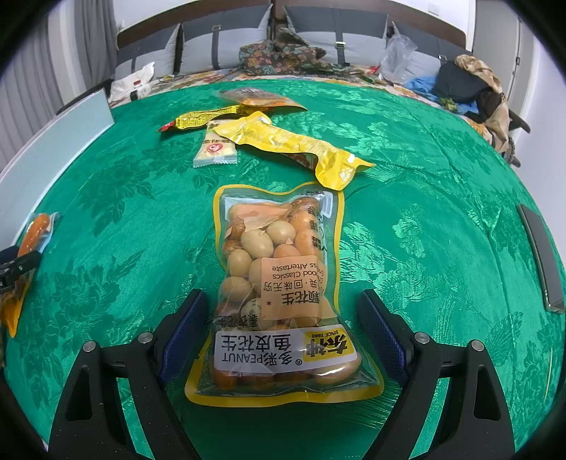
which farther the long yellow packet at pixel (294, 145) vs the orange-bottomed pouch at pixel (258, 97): The orange-bottomed pouch.
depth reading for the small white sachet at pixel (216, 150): 20 centimetres.
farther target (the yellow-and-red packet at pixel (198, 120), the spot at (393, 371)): The yellow-and-red packet at pixel (198, 120).
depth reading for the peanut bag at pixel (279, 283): 10 centimetres.
